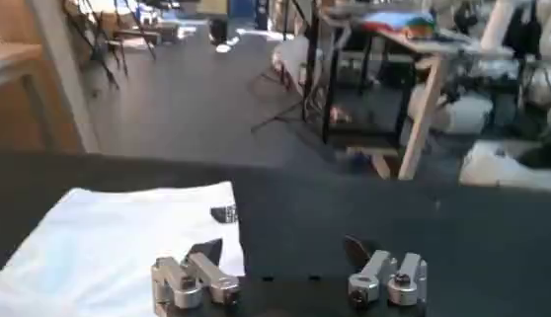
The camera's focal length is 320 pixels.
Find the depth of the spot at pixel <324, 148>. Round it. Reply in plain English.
Its depth is about 2.35 metres.

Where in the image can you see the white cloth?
<119, 249>

